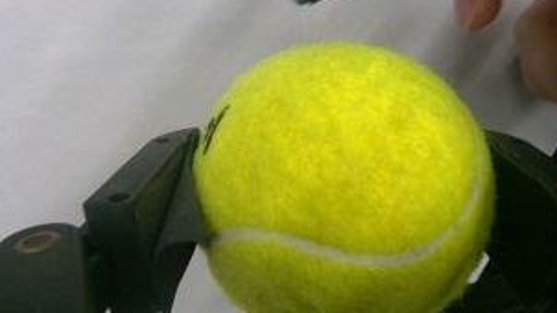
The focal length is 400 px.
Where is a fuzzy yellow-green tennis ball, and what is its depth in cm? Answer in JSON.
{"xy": [342, 162], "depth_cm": 6.4}
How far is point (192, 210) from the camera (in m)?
0.079
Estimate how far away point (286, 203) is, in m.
0.064
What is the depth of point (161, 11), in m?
0.159
